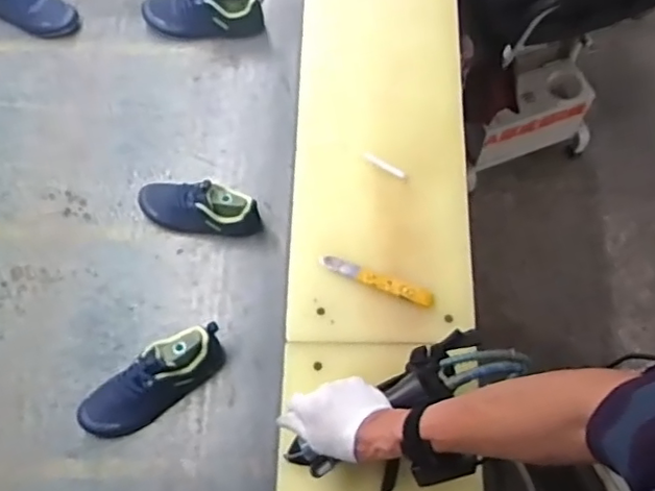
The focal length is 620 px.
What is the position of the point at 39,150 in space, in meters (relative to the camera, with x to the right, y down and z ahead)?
(-0.473, -0.154, 1.082)

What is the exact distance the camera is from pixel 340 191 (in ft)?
3.166

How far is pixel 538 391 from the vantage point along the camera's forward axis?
20.39 inches

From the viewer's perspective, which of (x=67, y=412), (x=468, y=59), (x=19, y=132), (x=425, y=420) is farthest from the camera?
(x=468, y=59)

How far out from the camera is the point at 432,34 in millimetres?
1018

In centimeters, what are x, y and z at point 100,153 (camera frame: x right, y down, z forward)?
(-37.3, -15.0, 107.6)

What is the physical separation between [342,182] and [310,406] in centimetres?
38.9

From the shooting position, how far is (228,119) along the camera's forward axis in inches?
42.96

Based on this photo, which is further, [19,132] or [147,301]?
[19,132]

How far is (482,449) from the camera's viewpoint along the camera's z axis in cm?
57.6

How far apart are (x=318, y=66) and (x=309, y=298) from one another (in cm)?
37.6

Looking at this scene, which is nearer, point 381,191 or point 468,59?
point 381,191

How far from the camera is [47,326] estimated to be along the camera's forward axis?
94.5cm

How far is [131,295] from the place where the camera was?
967mm

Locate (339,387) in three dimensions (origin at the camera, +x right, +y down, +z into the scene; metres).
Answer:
(0.016, 0.166, 0.715)

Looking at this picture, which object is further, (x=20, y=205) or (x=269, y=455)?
(x=20, y=205)

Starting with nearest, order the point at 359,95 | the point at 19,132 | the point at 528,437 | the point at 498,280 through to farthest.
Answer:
1. the point at 528,437
2. the point at 359,95
3. the point at 19,132
4. the point at 498,280

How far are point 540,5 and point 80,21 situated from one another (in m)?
0.829

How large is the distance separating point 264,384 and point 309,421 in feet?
0.769

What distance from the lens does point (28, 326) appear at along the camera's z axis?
94.7 cm

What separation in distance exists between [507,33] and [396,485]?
2.974 ft

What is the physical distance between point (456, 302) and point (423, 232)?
0.400 feet

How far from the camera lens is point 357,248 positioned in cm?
93.8
